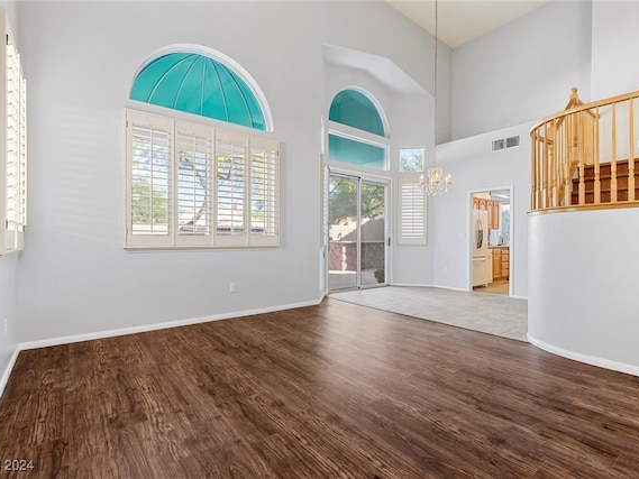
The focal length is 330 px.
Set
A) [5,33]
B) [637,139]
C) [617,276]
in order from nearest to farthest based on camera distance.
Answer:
[5,33] < [617,276] < [637,139]

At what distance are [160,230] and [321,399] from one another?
9.04 ft

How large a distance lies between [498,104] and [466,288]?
3968mm

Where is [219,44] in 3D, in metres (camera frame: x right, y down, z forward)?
(-1.27, -2.49, 4.28)

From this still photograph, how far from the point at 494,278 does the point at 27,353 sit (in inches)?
359

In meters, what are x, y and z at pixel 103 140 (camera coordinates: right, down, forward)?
(-2.24, -1.03, 3.54)

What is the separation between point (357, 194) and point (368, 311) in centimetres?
289

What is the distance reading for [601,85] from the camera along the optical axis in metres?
4.87

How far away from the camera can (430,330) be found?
12.6 ft

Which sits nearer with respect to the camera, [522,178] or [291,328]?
[291,328]

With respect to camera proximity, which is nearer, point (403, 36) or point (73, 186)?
point (73, 186)

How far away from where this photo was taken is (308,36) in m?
5.13

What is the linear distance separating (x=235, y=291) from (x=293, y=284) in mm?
919

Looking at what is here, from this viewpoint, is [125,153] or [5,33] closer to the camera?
[5,33]

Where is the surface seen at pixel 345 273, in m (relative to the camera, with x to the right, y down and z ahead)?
(0.54, 0.69, 6.80)

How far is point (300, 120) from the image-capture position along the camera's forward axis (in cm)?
506

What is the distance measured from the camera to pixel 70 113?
3.38m

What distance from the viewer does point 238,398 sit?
2.20 m

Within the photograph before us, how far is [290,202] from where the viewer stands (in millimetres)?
4975

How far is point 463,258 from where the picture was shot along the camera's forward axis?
681 centimetres

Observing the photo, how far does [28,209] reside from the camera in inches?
127

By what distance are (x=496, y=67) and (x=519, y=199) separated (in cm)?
314

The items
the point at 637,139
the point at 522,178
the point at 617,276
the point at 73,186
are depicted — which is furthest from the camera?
the point at 522,178
